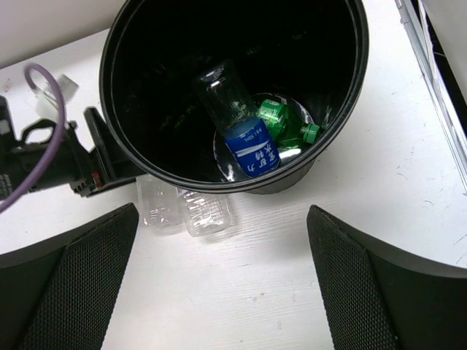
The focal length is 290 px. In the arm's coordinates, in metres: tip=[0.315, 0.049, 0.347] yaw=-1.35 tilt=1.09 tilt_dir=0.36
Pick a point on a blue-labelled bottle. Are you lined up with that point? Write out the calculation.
Blue-labelled bottle: pixel (229, 105)
Where the gripper would land, going straight down: (281, 227)
Gap right in the image ≈ -0.056 m
Gap up in the image ≈ 0.163 m
Image right, in the arm's axes = (cos(yaw), sin(yaw)) = (cos(-1.35), sin(-1.35)) = (0.219, -0.976)
Image up, in the arm's axes = (-sin(yaw), cos(yaw)) = (0.976, 0.219)
Move = gap right · image right + gap up · image up = -0.056 · (0.219, -0.976) + 0.163 · (0.976, 0.219) = (0.147, 0.090) m
Goal = tip + move = (0.315, 0.049) + (0.147, 0.090) = (0.462, 0.139) m
Distance to move = √(0.147² + 0.090²) = 0.172 m
Lined up (within 0.02 m)? 0.172 ≥ 0.02, so no
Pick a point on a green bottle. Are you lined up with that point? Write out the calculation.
Green bottle: pixel (289, 131)
Where the gripper would land, going straight down: (281, 227)
Gap right in the image ≈ 0.020 m
Gap up in the image ≈ 0.148 m
Image right, in the arm's axes = (cos(yaw), sin(yaw)) = (cos(-1.35), sin(-1.35)) = (0.219, -0.976)
Image up, in the arm's axes = (-sin(yaw), cos(yaw)) = (0.976, 0.219)
Move = gap right · image right + gap up · image up = 0.020 · (0.219, -0.976) + 0.148 · (0.976, 0.219) = (0.149, 0.013) m
Goal = tip + move = (0.315, 0.049) + (0.149, 0.013) = (0.464, 0.062) m
Distance to move = √(0.149² + 0.013²) = 0.150 m
Lined up (within 0.02 m)? 0.150 ≥ 0.02, so no
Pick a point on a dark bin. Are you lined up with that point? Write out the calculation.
Dark bin: pixel (159, 54)
Where the gripper would land, going straight down: (281, 227)
Gap right in the image ≈ -0.115 m
Gap up in the image ≈ 0.191 m
Image right, in the arm's axes = (cos(yaw), sin(yaw)) = (cos(-1.35), sin(-1.35)) = (0.219, -0.976)
Image up, in the arm's axes = (-sin(yaw), cos(yaw)) = (0.976, 0.219)
Move = gap right · image right + gap up · image up = -0.115 · (0.219, -0.976) + 0.191 · (0.976, 0.219) = (0.161, 0.154) m
Goal = tip + move = (0.315, 0.049) + (0.161, 0.154) = (0.476, 0.203) m
Distance to move = √(0.161² + 0.154²) = 0.223 m
Lined up (within 0.02 m)? 0.223 ≥ 0.02, so no
